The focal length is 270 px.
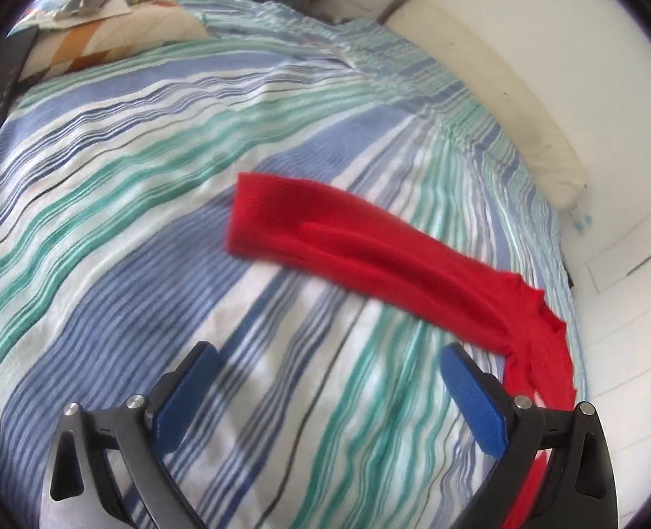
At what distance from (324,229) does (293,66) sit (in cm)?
33.2

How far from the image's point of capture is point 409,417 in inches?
5.55

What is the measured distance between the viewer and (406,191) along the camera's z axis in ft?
0.915

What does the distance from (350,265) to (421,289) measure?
68 millimetres

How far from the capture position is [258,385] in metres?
0.111

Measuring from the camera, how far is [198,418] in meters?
0.089

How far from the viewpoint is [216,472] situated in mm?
78

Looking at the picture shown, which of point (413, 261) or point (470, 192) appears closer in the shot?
point (413, 261)

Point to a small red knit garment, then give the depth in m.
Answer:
[374, 254], 0.185 m

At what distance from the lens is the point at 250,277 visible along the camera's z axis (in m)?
0.138

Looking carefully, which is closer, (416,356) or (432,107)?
(416,356)

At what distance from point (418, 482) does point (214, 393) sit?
136 millimetres

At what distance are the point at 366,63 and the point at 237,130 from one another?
2.706 ft

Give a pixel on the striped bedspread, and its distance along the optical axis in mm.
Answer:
(158, 198), 126 mm

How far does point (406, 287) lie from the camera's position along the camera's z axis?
19.1 centimetres

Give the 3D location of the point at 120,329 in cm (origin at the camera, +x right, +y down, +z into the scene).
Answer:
(-8.7, 2.7, 8.7)

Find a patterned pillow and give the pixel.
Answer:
[97, 37]

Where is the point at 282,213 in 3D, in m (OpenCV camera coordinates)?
(-0.028, -0.033, 0.169)

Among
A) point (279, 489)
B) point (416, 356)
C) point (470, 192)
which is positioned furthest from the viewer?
point (470, 192)

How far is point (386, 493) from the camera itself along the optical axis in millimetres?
106
